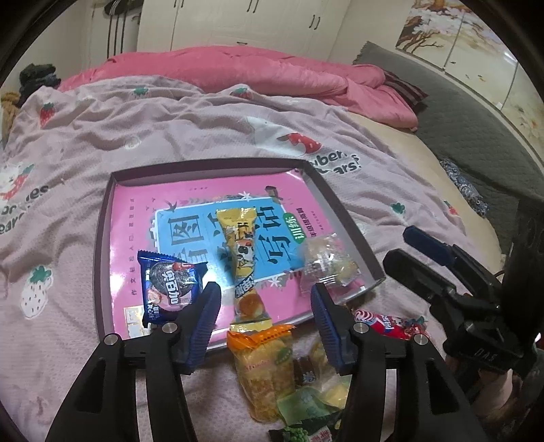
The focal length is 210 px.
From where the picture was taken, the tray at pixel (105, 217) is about 18.4 cm away.
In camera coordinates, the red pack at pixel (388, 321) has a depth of 19.8 cm.
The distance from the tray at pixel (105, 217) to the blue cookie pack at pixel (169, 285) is 11.9 cm.
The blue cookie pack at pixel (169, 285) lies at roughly 16.2 cm from the camera.
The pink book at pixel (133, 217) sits 21.4 cm from the camera.
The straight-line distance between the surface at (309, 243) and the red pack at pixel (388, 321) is 13.5 cm.
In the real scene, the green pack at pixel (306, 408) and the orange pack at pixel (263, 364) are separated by 7.8 cm, point to point.
